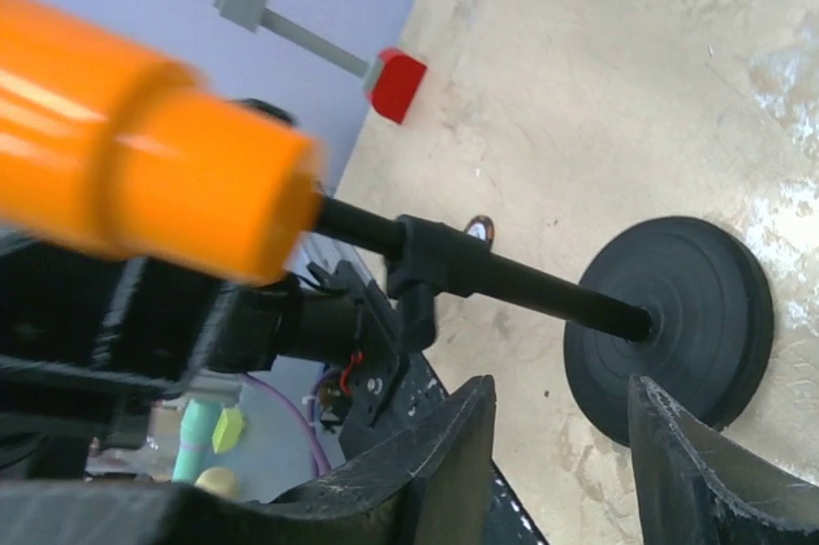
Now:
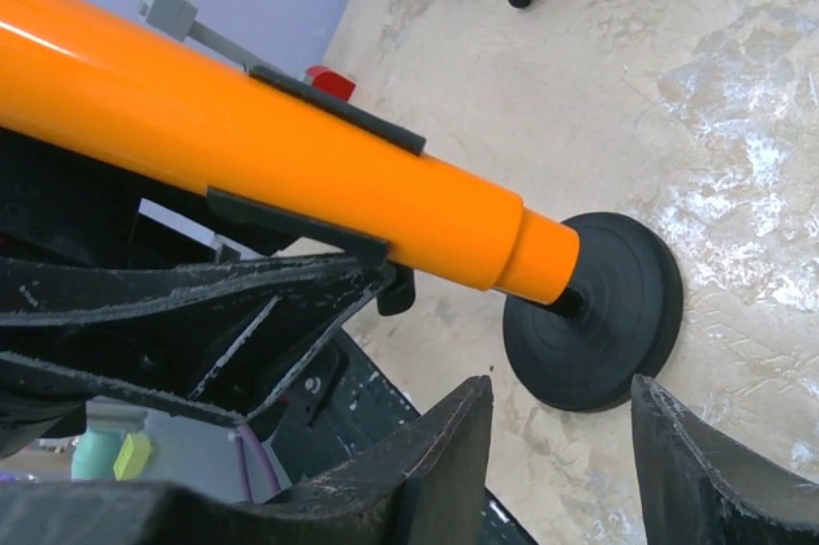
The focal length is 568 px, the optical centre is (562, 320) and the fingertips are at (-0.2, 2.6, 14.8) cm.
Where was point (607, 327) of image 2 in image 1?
[678, 358]
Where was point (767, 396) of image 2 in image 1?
out of view
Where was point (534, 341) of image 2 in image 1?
[596, 366]
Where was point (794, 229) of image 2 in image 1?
out of view
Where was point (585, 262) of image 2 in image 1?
[655, 276]
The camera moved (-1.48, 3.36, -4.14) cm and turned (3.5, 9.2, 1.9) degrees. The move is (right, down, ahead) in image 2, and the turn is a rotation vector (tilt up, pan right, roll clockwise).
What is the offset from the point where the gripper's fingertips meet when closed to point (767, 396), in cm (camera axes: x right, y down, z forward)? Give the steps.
Same point in image 1: out of view, so can't triangulate
Estimated depth ≈ 25.5 cm
Right of the camera = (x - centre x) * depth / focal length = (767 - 562) * 25.5 / 568 = 9.2 cm
Down from the camera = (y - centre y) * depth / focal length = (396 - 320) * 25.5 / 568 = 3.4 cm
Offset = (right, down, depth) - fingertips = (9.2, 3.4, 25.5) - (-0.2, 2.6, 14.8) = (9.4, 0.8, 10.7) cm
Is that point where the fingertips would close? no
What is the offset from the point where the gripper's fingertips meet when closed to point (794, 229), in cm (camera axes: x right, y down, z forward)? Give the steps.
Same point in image 1: out of view, so can't triangulate
Estimated depth ≈ 26.5 cm
Right of the camera = (x - centre x) * depth / focal length = (794 - 562) * 26.5 / 568 = 10.8 cm
Down from the camera = (y - centre y) * depth / focal length = (229 - 320) * 26.5 / 568 = -4.2 cm
Offset = (right, down, depth) - fingertips = (10.8, -4.2, 26.5) - (-0.2, 2.6, 14.8) = (11.0, -6.8, 11.7) cm
Is that point where the fingertips would close? no
